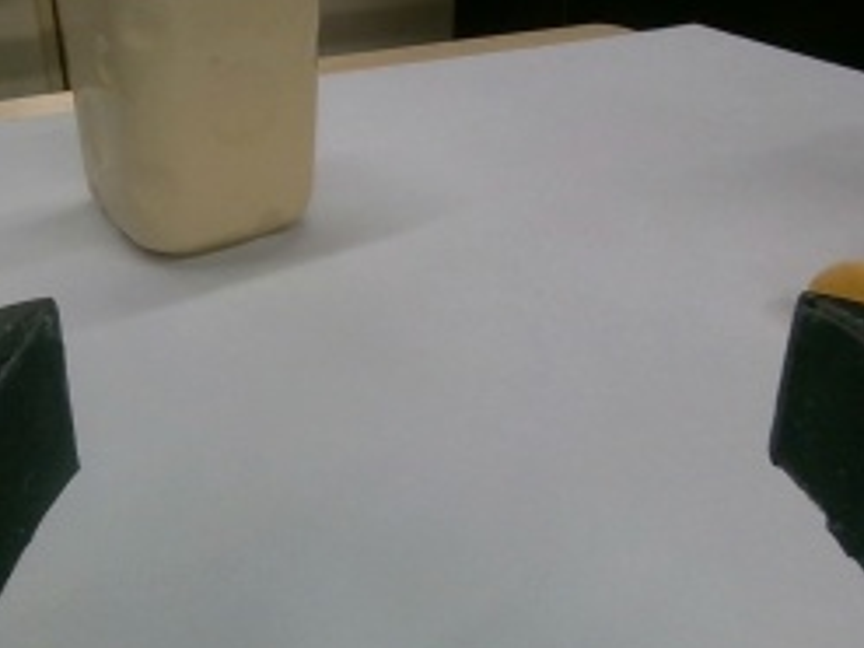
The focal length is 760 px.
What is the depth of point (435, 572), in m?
0.185
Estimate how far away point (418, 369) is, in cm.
25.3
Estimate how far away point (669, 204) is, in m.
0.372
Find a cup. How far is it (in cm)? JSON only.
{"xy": [190, 36], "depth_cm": 25.6}
